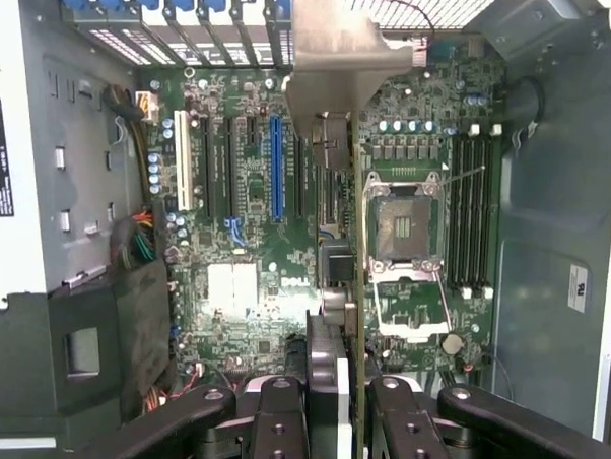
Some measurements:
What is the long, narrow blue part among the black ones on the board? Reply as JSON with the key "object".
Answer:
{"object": "expansion slot"}
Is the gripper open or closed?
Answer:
The gripper is closed on a thin board that it is holding.
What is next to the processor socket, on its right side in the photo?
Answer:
A group of long black memory slots is next to the processor socket on its right.
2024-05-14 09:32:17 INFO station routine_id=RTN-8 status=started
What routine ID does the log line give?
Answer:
RTN-8
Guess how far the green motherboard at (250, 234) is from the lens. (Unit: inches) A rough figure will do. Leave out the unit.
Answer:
14
